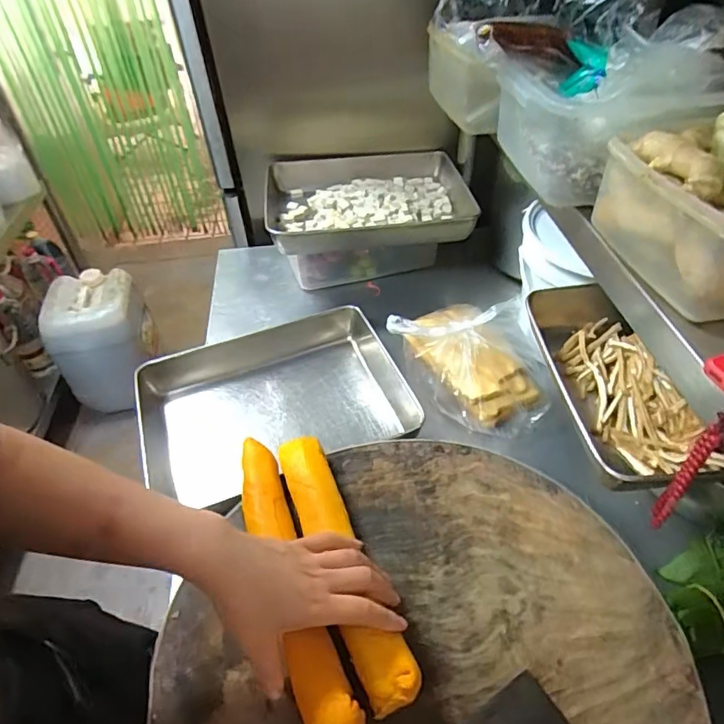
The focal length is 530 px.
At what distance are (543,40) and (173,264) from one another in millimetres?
1817

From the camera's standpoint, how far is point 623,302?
0.728 meters

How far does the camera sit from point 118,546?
382mm

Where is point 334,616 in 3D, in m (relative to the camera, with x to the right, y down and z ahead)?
(-0.022, 0.205, 0.424)

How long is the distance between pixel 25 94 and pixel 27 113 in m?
0.071

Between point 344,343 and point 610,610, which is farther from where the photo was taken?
point 344,343

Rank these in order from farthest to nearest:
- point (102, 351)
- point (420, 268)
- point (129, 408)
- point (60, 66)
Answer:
point (60, 66)
point (129, 408)
point (102, 351)
point (420, 268)

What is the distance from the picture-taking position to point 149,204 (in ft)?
8.149

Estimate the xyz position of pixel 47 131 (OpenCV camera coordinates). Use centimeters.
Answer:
(-133.2, -97.4, 222.6)

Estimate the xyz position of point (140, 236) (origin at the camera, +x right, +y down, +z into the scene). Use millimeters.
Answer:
(-1015, -575, 2413)

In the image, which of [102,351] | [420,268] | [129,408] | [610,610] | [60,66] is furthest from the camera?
[60,66]

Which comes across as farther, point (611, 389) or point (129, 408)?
point (129, 408)

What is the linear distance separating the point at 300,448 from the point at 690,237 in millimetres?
416

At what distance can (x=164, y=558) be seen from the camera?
0.391 metres

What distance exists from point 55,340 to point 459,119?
4.046 feet

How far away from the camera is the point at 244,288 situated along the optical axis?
0.976 meters

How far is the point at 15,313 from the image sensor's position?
1480mm

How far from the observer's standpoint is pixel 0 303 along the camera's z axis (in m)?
1.462

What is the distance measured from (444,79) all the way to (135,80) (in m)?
2.219

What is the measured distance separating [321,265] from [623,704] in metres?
0.722

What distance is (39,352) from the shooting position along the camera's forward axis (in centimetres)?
150.1

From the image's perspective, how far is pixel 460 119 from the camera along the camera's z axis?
74.9 centimetres

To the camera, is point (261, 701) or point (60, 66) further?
point (60, 66)
